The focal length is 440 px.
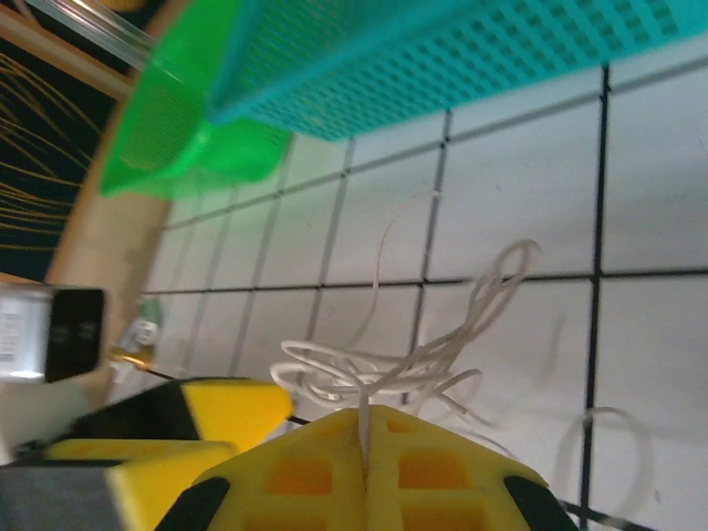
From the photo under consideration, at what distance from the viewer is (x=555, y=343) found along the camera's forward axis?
20.3 centimetres

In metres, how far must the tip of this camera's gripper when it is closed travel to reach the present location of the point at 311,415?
0.23

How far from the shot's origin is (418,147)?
1.030ft

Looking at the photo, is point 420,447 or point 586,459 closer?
point 420,447

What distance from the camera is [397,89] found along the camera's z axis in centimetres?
27.0

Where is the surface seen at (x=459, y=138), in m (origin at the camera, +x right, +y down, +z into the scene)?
(0.070, -0.087, 0.288)

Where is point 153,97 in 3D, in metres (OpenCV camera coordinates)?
(-0.307, -0.264, 0.664)

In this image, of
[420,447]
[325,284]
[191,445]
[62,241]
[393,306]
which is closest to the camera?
[420,447]

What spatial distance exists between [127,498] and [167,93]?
68.5 centimetres

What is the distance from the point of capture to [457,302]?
0.817 ft

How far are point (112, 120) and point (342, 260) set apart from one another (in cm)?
56.7

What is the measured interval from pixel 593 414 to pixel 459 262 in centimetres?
10.6

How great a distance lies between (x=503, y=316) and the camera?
8.91 inches

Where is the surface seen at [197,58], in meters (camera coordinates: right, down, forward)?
(-0.230, -0.313, 0.639)

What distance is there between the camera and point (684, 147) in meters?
0.19

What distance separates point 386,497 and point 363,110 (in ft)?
0.94

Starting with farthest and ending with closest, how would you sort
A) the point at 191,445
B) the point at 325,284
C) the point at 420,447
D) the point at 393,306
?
the point at 325,284 → the point at 393,306 → the point at 191,445 → the point at 420,447

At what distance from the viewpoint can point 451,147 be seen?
0.29m

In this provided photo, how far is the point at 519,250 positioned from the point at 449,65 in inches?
4.23

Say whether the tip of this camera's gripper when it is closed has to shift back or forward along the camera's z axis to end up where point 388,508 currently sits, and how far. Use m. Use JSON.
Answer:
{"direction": "back", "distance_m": 0.037}

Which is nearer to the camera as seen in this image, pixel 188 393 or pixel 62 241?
pixel 188 393

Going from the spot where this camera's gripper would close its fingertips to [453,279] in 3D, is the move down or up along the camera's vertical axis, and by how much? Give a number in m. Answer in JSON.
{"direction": "up", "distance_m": 0.029}

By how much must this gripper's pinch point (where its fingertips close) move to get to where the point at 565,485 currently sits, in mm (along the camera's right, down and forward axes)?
(87, 56, 89)

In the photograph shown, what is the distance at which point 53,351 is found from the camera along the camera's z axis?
0.597ft

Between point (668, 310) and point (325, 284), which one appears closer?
point (668, 310)

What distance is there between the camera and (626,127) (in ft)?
0.69

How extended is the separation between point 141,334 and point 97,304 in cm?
36.4
